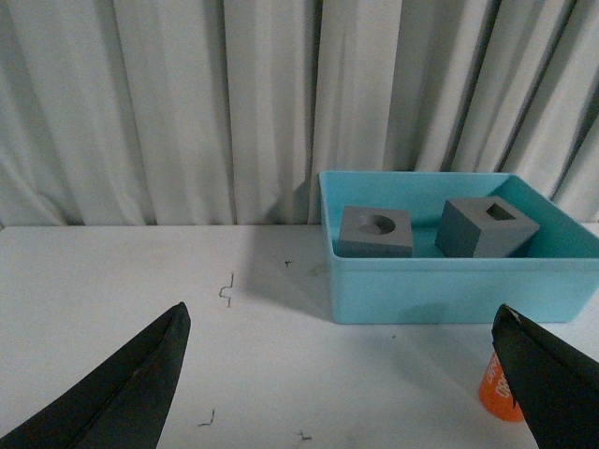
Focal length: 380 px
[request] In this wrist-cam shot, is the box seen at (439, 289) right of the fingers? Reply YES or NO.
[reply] YES
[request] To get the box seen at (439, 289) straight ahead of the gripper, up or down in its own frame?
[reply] Move the gripper down.
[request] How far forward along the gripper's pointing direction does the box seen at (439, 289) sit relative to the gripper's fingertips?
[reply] 24.4 cm in the pointing direction.
